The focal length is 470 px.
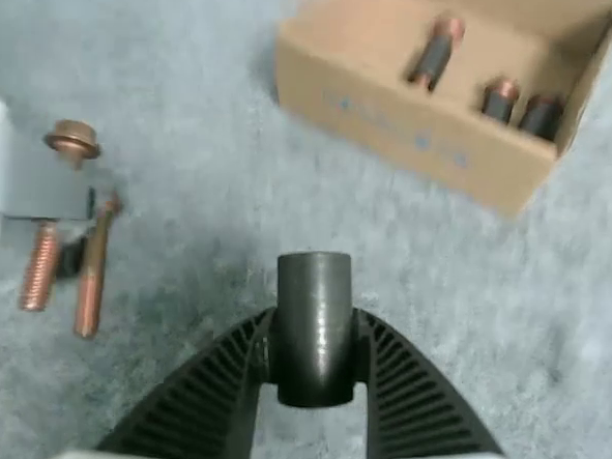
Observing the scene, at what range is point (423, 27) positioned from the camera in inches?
12.50

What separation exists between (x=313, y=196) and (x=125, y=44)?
171 mm

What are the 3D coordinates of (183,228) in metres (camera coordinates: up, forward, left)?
(0.000, 0.240, 0.062)

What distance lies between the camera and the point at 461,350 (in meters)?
0.205

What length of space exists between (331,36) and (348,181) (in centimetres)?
10.3

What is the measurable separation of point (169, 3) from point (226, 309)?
23.5cm

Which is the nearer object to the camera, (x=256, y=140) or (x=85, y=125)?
(x=85, y=125)

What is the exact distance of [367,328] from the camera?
11.6 cm

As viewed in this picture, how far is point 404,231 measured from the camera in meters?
0.238

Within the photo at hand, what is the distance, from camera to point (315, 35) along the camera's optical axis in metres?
0.275

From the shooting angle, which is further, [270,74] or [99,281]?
[270,74]

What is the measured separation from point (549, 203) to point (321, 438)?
169 millimetres

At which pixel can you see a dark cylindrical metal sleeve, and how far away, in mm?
(314, 296), 110 mm

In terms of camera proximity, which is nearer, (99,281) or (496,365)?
(496,365)

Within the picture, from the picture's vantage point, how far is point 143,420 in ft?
0.268

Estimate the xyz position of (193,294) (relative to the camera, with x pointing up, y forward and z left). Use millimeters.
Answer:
(-31, 222, 53)

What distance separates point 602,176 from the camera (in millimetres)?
255

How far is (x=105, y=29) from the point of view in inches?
12.61
